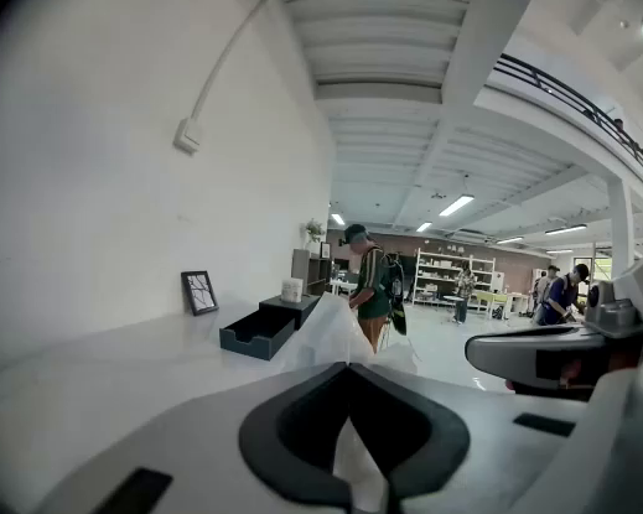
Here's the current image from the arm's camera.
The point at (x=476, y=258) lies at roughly 13 ft from the camera.
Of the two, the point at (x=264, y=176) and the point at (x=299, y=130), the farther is the point at (x=299, y=130).
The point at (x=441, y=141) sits 6 ft from the camera.
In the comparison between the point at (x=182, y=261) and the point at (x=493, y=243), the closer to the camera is the point at (x=182, y=261).
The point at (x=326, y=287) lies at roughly 7 ft from the camera.
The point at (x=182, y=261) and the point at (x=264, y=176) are 2 ft apart.
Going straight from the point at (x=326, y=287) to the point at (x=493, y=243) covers 16 ft.
